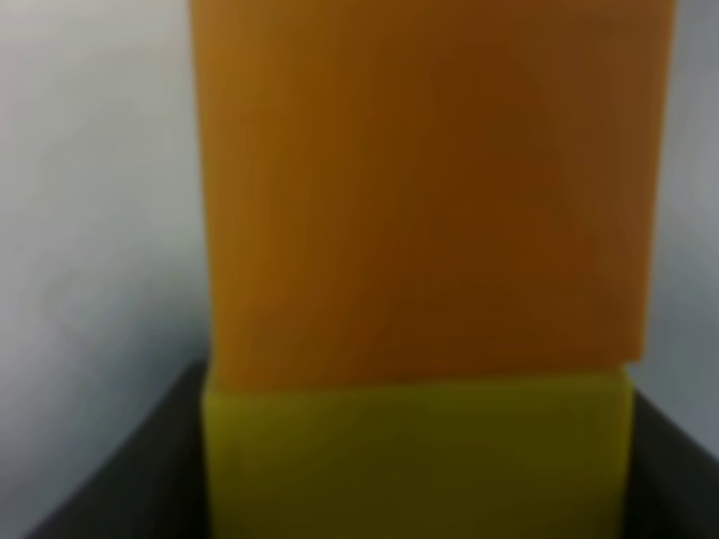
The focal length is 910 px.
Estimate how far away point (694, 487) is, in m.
0.106
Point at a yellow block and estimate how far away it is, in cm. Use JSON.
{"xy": [415, 457], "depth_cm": 10.3}
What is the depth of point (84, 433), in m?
0.104
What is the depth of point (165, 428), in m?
0.110
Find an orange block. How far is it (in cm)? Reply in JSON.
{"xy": [427, 140], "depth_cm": 9.2}
